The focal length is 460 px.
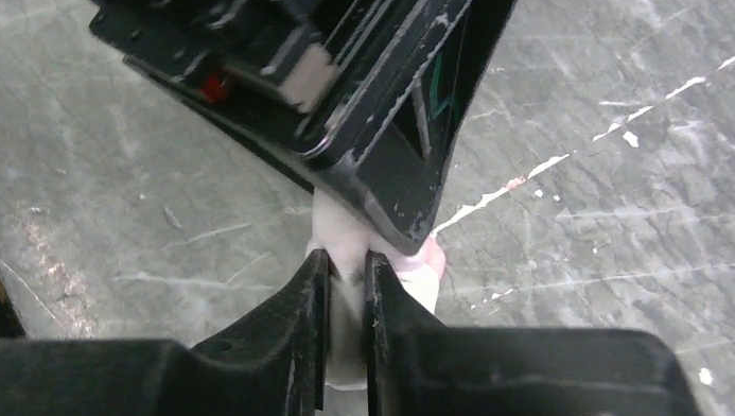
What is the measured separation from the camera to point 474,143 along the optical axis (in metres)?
0.199

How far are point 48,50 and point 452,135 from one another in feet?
0.490

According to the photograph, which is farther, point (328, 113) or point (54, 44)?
point (54, 44)

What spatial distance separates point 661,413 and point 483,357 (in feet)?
0.040

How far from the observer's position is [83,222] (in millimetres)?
158

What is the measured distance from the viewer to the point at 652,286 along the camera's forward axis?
20.6 cm

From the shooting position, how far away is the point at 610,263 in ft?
0.666

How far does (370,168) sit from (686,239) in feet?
0.617

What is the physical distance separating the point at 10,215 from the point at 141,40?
107mm

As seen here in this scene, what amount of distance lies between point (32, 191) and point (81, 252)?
2.7 cm

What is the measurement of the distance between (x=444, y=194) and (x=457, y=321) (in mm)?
51

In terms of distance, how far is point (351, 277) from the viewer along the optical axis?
5.48 inches

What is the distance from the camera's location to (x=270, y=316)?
93 mm

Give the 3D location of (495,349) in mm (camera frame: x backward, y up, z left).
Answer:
(-34, -10, -9)

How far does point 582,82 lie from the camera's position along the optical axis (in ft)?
0.716

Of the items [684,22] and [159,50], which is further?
[684,22]

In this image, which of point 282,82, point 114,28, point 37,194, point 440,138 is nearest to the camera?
point 282,82

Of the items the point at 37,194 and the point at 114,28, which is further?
the point at 37,194

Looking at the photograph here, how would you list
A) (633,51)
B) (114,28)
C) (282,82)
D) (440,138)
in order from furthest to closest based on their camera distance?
(633,51)
(440,138)
(114,28)
(282,82)

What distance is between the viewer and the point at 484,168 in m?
0.197

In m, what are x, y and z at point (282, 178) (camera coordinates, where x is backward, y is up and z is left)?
(-0.177, 0.011, 0.032)

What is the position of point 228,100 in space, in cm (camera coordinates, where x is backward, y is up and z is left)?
(-8.5, 2.0, 2.6)

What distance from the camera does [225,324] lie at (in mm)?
162
